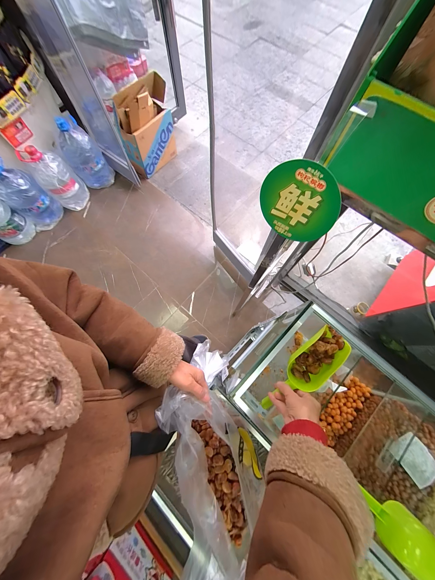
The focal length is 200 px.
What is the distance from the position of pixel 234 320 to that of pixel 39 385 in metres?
1.235

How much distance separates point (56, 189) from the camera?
1269 millimetres

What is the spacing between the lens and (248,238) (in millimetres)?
1448

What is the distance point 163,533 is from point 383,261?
207.2 cm

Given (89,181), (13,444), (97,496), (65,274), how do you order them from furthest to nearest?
(89,181)
(65,274)
(97,496)
(13,444)

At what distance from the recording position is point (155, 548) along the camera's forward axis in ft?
2.931

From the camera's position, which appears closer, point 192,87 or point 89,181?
point 89,181

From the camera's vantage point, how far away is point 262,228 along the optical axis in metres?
1.485

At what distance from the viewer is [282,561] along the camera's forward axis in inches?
7.52

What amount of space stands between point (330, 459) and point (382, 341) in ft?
3.796

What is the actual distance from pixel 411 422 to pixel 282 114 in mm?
2132

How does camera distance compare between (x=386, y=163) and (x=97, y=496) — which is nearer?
(x=97, y=496)

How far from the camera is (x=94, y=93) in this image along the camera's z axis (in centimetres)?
116.1

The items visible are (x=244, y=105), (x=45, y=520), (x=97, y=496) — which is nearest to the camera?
(x=45, y=520)

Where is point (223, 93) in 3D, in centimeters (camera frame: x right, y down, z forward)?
(5.4, -188.0, 188.8)

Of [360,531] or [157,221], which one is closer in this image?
[360,531]

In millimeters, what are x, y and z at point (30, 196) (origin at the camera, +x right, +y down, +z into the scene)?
(-1163, -580, 1230)

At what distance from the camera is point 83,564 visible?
0.438 ft

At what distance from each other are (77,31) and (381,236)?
2486 millimetres

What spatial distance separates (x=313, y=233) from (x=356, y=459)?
58.9 centimetres

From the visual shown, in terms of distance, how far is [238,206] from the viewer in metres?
1.534

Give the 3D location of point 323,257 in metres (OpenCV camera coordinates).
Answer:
(0.720, -0.219, 1.343)

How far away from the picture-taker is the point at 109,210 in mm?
1526
